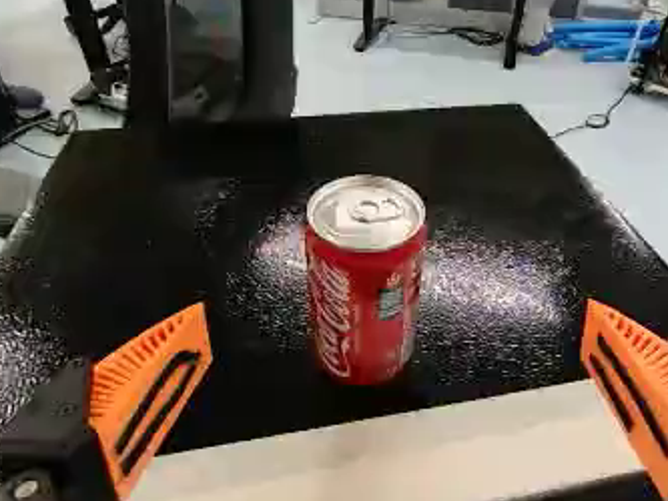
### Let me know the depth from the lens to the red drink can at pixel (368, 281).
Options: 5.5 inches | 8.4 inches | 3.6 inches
8.4 inches

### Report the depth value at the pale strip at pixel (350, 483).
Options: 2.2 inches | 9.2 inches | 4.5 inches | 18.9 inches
9.2 inches

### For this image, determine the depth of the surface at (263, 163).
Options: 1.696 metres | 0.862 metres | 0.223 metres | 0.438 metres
0.438 metres

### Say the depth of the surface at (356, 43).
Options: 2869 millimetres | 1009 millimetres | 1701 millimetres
2869 millimetres

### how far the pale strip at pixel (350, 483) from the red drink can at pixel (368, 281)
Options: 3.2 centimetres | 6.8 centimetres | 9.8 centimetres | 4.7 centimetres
9.8 centimetres

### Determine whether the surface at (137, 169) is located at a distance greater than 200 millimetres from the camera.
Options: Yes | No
Yes

